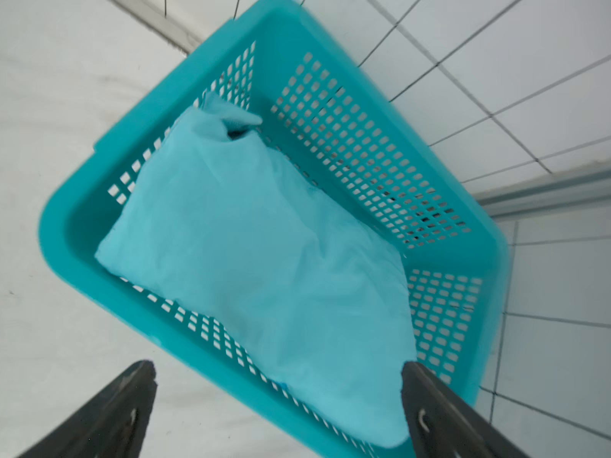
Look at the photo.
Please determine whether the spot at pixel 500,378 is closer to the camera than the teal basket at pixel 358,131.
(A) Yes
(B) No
B
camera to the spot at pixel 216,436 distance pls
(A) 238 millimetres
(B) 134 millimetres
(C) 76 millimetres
A
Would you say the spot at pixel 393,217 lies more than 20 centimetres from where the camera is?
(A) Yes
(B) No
A
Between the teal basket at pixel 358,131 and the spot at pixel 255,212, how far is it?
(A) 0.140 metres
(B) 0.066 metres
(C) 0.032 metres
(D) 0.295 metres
A
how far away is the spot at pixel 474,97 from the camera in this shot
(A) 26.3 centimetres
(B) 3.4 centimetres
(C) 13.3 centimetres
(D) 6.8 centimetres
A
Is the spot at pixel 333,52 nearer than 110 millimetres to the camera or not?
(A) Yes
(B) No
B
